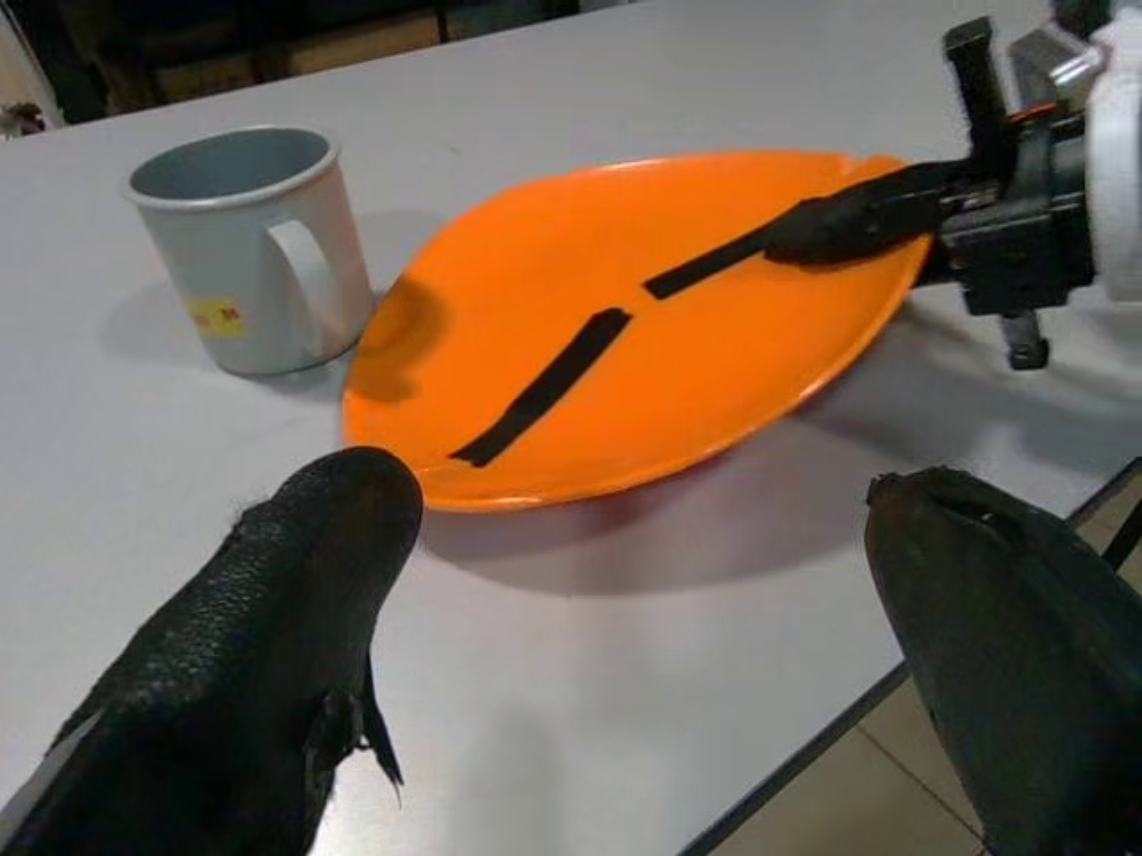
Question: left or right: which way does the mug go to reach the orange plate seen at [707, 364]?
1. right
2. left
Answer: 1

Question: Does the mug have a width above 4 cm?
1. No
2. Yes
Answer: 2

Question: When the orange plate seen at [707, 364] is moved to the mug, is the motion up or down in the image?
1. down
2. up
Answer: 2

